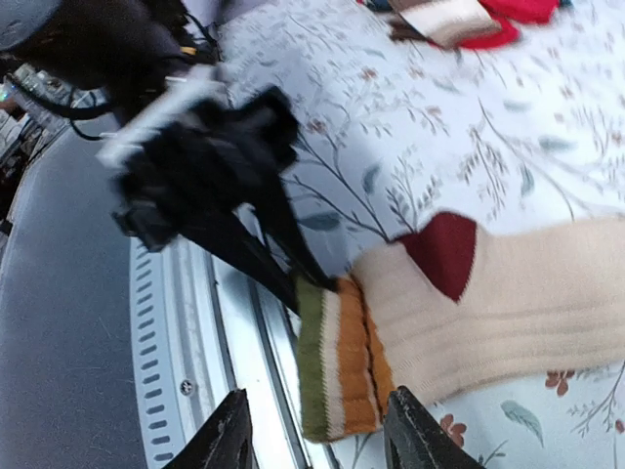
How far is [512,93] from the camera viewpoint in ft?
0.709

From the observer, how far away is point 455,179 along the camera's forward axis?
19.8cm

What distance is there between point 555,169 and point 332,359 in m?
0.181

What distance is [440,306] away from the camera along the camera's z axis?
14.7 centimetres

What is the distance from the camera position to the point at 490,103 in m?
0.218

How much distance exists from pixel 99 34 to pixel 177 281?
0.586 feet

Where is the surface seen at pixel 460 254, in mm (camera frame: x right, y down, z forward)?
(71, 11, 152)

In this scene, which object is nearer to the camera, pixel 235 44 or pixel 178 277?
pixel 178 277

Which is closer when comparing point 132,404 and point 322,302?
point 322,302

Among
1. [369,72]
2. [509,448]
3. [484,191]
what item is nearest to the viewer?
[509,448]

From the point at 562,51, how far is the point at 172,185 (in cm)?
34.2

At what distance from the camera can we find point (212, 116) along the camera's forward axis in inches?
5.36

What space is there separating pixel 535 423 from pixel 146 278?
0.920 ft

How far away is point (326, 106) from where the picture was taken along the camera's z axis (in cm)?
27.7

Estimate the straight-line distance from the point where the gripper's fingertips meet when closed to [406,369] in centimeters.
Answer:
5.9

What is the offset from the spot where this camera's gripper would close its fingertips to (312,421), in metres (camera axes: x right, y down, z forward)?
(-0.002, 0.028, 0.032)

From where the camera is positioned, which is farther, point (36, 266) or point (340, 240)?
point (36, 266)

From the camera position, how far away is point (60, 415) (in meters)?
0.210

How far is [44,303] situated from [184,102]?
338 millimetres

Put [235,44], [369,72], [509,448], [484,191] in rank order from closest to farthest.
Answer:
[509,448]
[484,191]
[369,72]
[235,44]

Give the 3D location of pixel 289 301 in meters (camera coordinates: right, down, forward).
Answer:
(-0.012, 0.034, 0.158)

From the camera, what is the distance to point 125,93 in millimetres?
144

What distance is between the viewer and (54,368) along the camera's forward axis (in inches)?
9.44

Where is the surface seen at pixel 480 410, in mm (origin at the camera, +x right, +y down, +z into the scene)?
(81, 87, 131)

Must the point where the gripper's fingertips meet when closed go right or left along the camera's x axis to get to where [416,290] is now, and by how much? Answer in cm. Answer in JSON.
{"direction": "right", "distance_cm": 4.7}

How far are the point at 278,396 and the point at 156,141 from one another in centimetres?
14.5

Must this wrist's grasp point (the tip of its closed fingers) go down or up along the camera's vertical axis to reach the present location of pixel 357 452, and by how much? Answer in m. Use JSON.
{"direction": "down", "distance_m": 0.059}
